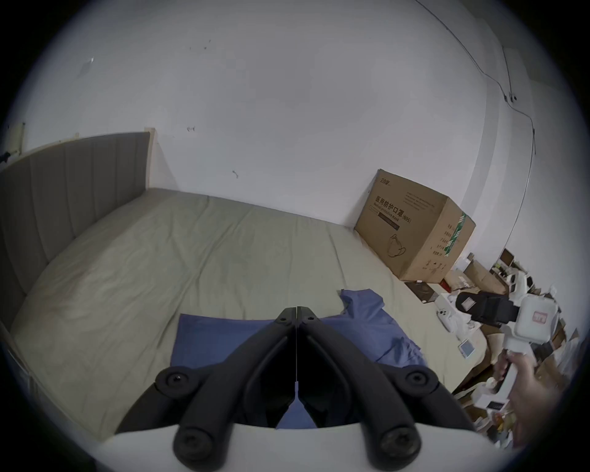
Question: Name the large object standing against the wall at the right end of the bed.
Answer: It is a cardboard box.

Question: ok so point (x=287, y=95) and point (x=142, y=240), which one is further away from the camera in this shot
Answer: Point (x=287, y=95)

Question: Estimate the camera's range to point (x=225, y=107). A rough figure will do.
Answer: 30 in

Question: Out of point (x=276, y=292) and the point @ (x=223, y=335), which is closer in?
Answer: The point @ (x=223, y=335)

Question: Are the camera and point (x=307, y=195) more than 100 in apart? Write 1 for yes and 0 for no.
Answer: 0

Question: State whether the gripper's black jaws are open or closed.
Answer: Closed, with tips together

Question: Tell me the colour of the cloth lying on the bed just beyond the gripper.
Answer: The cloth is blue.

